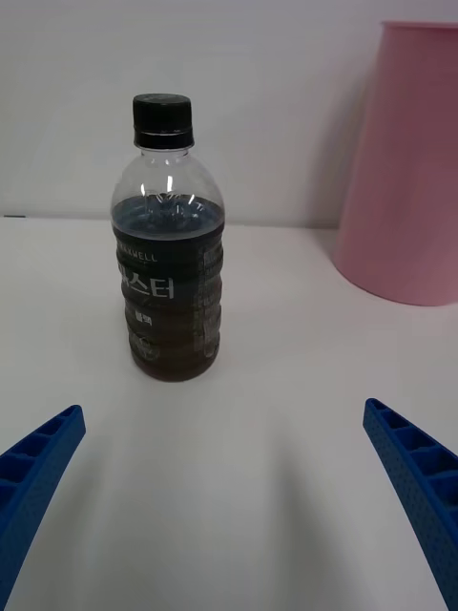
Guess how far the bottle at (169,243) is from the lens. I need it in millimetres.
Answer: Approximately 205 mm.
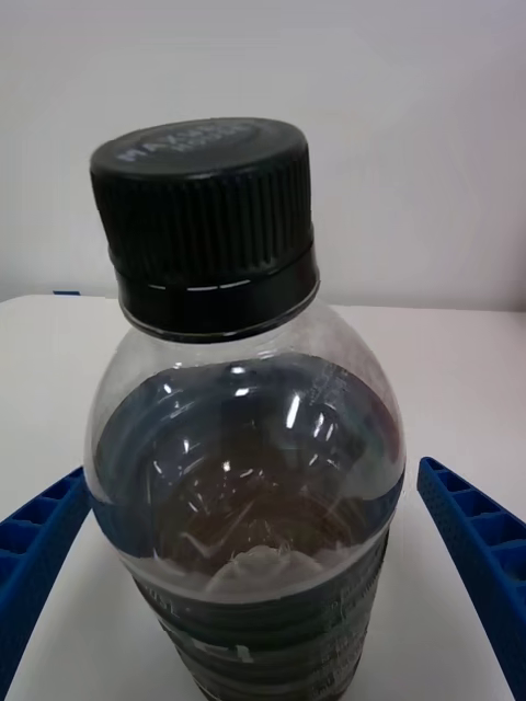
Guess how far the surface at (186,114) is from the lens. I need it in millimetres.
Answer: Approximately 296 mm.
